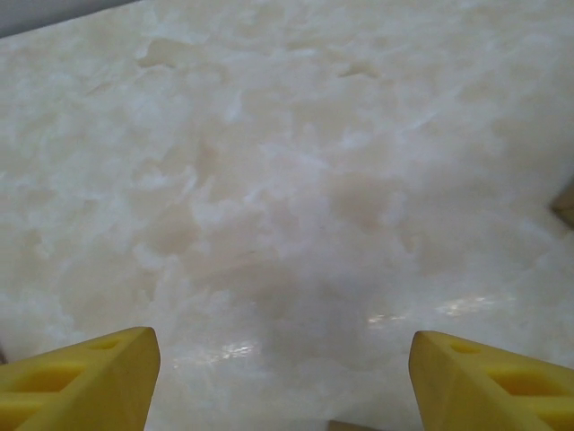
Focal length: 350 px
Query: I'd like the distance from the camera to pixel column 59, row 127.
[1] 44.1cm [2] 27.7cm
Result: 2
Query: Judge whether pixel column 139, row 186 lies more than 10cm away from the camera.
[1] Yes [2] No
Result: 1
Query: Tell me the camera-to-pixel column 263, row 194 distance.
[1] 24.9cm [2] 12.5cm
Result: 1
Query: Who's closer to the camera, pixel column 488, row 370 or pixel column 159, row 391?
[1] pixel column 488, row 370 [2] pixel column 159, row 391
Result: 1
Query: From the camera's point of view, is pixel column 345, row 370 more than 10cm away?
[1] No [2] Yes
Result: 2
